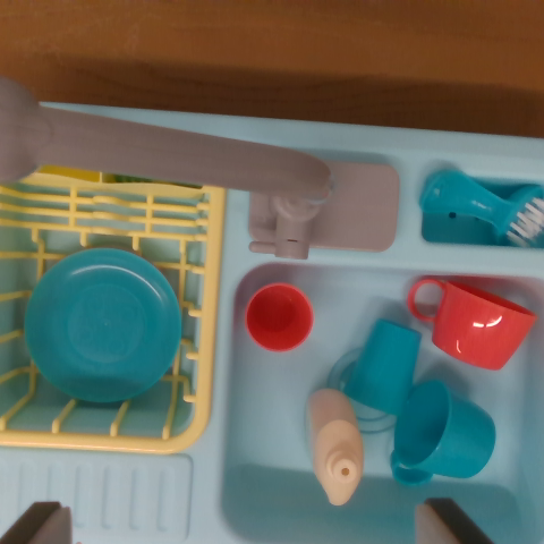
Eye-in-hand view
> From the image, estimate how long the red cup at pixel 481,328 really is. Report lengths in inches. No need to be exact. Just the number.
3
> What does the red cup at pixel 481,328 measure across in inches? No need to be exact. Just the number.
2
